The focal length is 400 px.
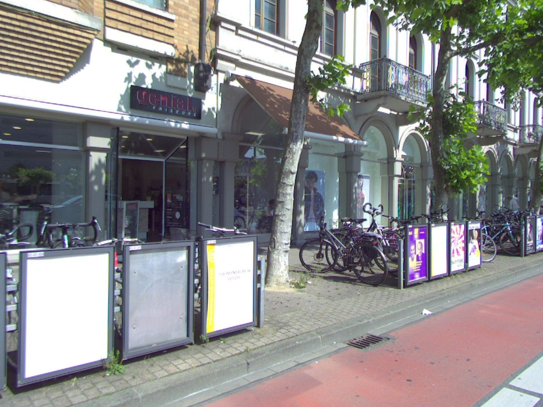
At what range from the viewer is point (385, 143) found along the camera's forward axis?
1463cm

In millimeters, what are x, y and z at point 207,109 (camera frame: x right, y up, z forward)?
(-1480, 2085, 9174)

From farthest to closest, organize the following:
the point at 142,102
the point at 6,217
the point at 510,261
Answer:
the point at 510,261, the point at 6,217, the point at 142,102

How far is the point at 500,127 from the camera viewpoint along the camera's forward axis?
18034 mm

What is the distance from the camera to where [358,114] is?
42.0 ft

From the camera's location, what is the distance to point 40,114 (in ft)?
22.3

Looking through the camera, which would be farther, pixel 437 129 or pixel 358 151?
pixel 358 151

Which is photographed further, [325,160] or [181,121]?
[325,160]

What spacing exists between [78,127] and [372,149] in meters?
10.5

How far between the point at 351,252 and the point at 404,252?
868 mm

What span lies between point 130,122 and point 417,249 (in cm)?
572

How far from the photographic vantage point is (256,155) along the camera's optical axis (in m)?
12.3

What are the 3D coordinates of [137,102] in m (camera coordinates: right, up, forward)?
(-2.70, 1.95, 7.95)

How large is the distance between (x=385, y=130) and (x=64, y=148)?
34.7 ft

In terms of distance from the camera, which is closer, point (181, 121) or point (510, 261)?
point (181, 121)

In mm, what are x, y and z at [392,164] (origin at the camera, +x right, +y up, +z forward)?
(4346, 1342, 14551)

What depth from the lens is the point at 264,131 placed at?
11.1 m

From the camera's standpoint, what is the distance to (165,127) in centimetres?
810

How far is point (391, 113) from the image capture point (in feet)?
46.9

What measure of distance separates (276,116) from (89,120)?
358 centimetres

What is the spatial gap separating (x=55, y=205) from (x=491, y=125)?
16.8 meters

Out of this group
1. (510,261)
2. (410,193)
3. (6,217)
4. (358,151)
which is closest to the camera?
(6,217)

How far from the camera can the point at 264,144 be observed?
10.5 m
